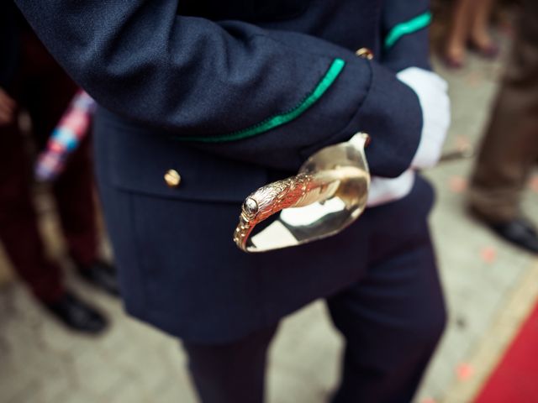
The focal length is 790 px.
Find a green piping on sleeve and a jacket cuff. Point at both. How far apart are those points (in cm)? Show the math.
Green piping on sleeve: at (283, 116), depth ≈ 84.7 cm
Jacket cuff: at (389, 122), depth ≈ 88.3 cm
Difference across the image ≈ 11.9 cm
Depth difference = 88.3 - 84.7 = 3.6 cm
Straight-line distance = √(difference across the image² + depth difference²) = √(11.9² + 3.6²) = 12.4 cm
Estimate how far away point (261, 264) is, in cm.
96.7
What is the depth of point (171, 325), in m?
0.980
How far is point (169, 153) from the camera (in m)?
0.925
